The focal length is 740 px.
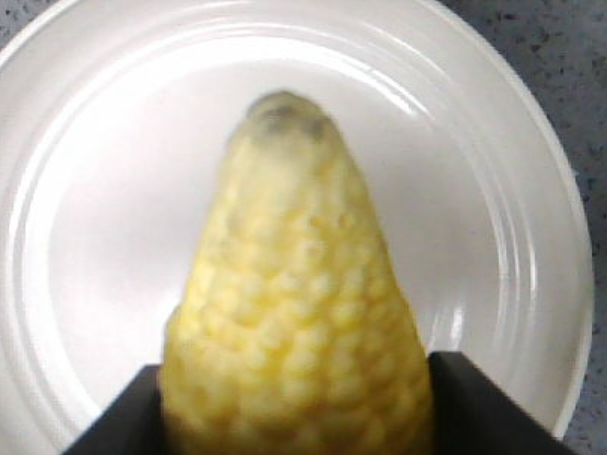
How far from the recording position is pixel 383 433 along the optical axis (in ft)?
0.334

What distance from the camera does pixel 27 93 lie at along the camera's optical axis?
8.90 inches

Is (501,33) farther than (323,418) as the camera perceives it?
Yes

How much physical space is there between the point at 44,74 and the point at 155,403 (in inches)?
6.02

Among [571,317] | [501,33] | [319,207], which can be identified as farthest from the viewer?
[501,33]

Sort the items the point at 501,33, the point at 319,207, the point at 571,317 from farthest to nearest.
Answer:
1. the point at 501,33
2. the point at 571,317
3. the point at 319,207

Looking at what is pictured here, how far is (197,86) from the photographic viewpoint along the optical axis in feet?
0.761

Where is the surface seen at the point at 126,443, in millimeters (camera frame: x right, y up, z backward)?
(-21, -26, -91)

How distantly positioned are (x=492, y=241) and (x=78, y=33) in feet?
0.451

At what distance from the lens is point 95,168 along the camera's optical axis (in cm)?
23.8

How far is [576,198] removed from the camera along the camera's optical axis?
20.3 cm

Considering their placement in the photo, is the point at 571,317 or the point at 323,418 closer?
the point at 323,418

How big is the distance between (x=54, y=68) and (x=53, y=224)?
1.96 inches

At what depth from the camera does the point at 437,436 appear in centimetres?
11.0

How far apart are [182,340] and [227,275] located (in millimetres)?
13

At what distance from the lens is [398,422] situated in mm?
103

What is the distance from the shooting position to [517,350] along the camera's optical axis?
22.0 centimetres

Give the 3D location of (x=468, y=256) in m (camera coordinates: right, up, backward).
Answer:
(0.049, -0.009, -0.224)

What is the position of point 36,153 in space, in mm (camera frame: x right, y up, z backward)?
(-84, 23, -233)

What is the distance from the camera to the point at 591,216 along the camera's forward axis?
0.757 ft

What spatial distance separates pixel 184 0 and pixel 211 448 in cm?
15.6

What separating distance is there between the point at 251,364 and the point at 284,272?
0.013 meters

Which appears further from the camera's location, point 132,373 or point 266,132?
point 132,373
